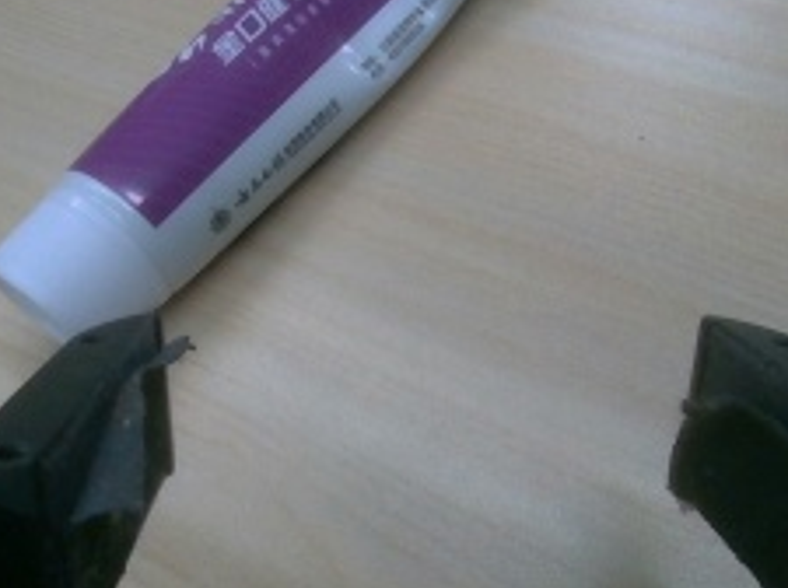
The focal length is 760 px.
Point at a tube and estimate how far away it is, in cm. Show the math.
Location: (327, 26)
Endpoints: (208, 26), (327, 145)
Span in pixels = sqrt((327 - 208)^2 + (145 - 26)^2) = 168 px
Actual span: about 3.2 cm
Distance = focal length * actual span / span in pixels = 760 * 3.2 / 168 = 14.5 cm
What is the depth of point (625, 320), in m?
0.140
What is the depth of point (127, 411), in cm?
8.3
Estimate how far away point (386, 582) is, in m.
0.122
